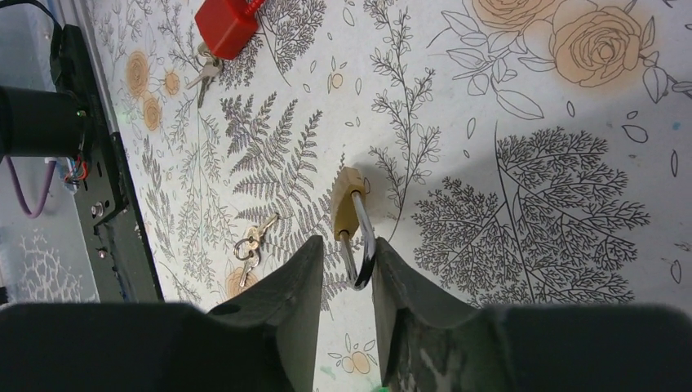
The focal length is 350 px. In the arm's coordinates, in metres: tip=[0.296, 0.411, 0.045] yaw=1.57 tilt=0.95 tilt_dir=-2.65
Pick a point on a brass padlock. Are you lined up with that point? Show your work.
Brass padlock: pixel (349, 218)
Going straight down, the gripper lands at: (389, 230)
Gap right in the picture ≈ -0.006 m
Gap up in the picture ≈ 0.009 m
Picture right, in the arm's axes = (cos(yaw), sin(yaw)) = (cos(1.57), sin(1.57)) = (0.001, 1.000)
Picture up, in the arm's axes = (-sin(yaw), cos(yaw)) = (-1.000, 0.001)
Move = gap right × picture right + gap up × picture up = -0.006 × (0.001, 1.000) + 0.009 × (-1.000, 0.001) = (-0.009, -0.006) m
Goal = tip + move = (0.296, 0.411) + (-0.009, -0.006) = (0.287, 0.405) m
Distance to move = √((-0.009)² + (-0.006)²) = 0.011 m
Lined up (within 0.02 m)? 0.011 < 0.02, so yes
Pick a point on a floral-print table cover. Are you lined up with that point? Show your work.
Floral-print table cover: pixel (503, 106)
Going straight down, the gripper lands at: (389, 230)
Gap right in the picture ≈ 0.054 m
Gap up in the picture ≈ 0.056 m
Picture right, in the arm's axes = (cos(yaw), sin(yaw)) = (cos(1.57), sin(1.57)) = (0.001, 1.000)
Picture up, in the arm's axes = (-sin(yaw), cos(yaw)) = (-1.000, 0.001)
Move = gap right × picture right + gap up × picture up = 0.054 × (0.001, 1.000) + 0.056 × (-1.000, 0.001) = (-0.056, 0.054) m
Goal = tip + move = (0.296, 0.411) + (-0.056, 0.054) = (0.240, 0.465) m
Distance to move = √((-0.056)² + 0.054²) = 0.078 m
Lined up (within 0.02 m)? 0.078 ≥ 0.02, so no
